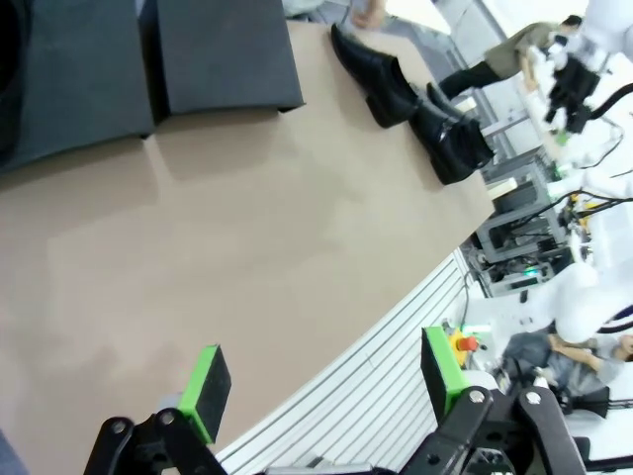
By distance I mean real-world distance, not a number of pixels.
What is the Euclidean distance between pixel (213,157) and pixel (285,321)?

They're about 24.1 cm apart.

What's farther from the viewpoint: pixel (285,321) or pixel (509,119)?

My answer is pixel (509,119).

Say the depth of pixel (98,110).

31.0 cm, roughly.

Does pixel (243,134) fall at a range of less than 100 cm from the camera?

yes

